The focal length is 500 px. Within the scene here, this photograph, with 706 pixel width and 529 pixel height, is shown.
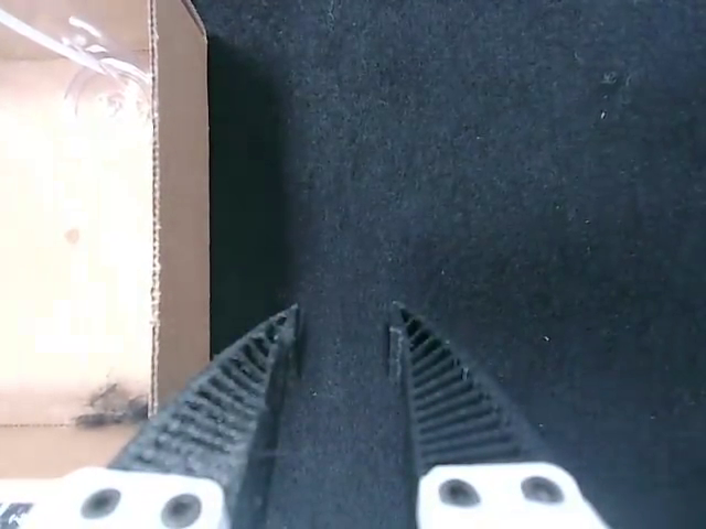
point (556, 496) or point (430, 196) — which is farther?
point (430, 196)

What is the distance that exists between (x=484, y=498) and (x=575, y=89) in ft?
0.592

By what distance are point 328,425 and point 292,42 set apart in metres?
0.163

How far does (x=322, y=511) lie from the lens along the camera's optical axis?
0.208 m

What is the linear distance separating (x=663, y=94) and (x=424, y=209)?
0.352 feet

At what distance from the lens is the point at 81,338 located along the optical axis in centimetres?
21.3

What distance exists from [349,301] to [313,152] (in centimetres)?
6.4

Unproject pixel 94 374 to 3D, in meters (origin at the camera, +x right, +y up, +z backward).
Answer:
(-0.106, -0.048, -0.211)

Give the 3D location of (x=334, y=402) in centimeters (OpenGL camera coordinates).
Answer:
(-0.5, -5.9, -20.7)

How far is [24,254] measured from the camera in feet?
0.708

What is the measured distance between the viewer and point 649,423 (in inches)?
7.90

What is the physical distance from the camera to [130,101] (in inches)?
8.27

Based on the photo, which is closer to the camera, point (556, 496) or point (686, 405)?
point (556, 496)

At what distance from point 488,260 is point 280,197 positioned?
90 mm

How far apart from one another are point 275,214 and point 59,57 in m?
0.118

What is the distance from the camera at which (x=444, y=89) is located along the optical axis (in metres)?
0.210

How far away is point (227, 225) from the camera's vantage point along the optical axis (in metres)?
0.212

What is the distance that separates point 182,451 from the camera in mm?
90

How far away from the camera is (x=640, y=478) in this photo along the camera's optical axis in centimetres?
20.1

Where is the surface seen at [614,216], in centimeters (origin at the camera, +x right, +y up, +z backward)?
(10.8, 1.7, -20.3)
